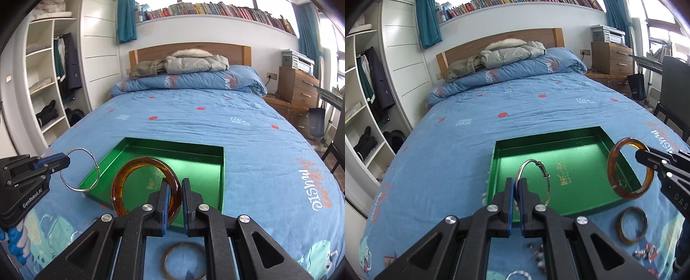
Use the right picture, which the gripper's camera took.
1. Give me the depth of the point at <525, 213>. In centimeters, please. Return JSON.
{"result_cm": 6.9}
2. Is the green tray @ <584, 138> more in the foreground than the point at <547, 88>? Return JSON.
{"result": true}
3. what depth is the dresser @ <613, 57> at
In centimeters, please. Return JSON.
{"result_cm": 108.3}
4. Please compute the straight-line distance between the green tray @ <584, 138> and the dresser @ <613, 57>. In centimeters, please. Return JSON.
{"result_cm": 157.1}
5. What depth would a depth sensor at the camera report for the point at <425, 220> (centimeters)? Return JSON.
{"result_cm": 22.0}
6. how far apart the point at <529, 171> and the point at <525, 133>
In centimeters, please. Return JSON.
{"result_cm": 15.3}
